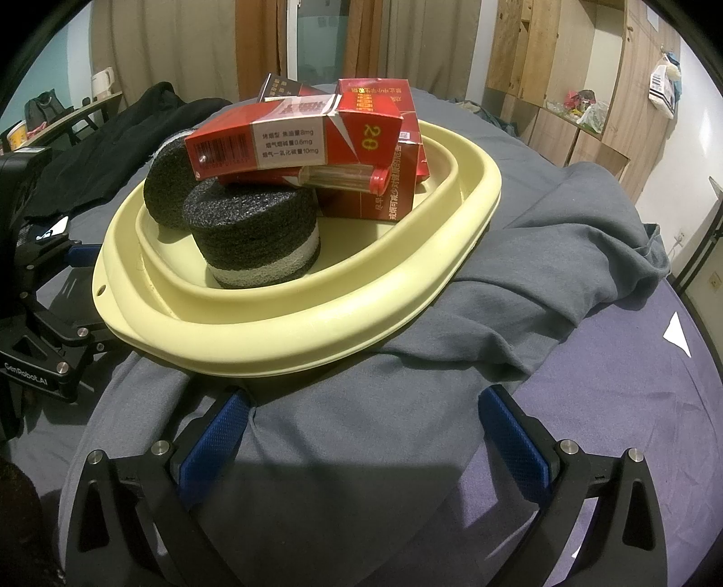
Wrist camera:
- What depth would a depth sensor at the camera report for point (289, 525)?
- Point (289, 525) sits about 8.0 centimetres away.
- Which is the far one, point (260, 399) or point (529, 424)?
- I'd go with point (260, 399).
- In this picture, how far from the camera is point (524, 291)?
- The camera is 12.3 centimetres from point (524, 291).
